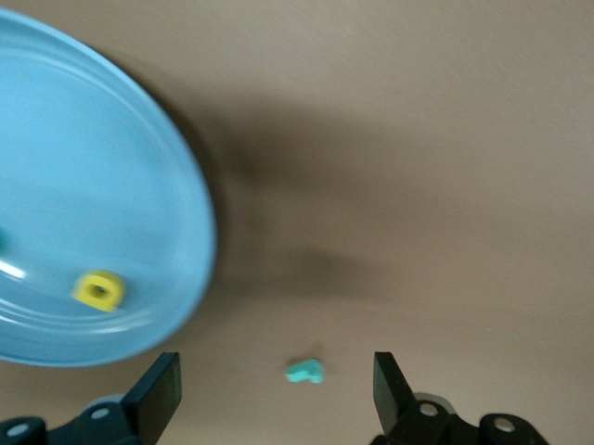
how far is the spot at pixel <27, 74> from the spot at pixel <146, 363> in real life
(Unit: mm) Roughly is fine. Answer in JSON. Answer: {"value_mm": 199}
closer one? the spot at pixel <143, 268> / the spot at pixel <243, 52>
Answer in JSON. Answer: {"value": "spot at pixel <243, 52>"}
How far would I have to move to get from the spot at pixel <557, 258> to the spot at pixel <243, 52> in a straight line, in mm? Roughly is fine. Answer in JSON. Answer: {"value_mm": 236}
From where this photo was taken, how far away is the spot at pixel <33, 242>, in mm? Roughly is fine. Answer in JSON. Answer: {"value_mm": 215}
Give me the range from the camera to the spot at pixel <557, 258>. (Unit: mm) Roughly is fine. Answer in JSON. Answer: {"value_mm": 239}
what is distance between the spot at pixel <143, 268> and the spot at pixel <33, 242>
(Unit: mm) Roughly is fine. Answer in JSON. Answer: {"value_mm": 65}
Tell me how far into the scene the spot at pixel <27, 74> sits, measured from the camera. (Unit: mm) Roughly is fine. Answer in JSON. Answer: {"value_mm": 176}
How far is the spot at pixel <146, 363> from where the picture was taken, in mm? Roughly is fine. Answer in JSON. Answer: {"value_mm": 265}
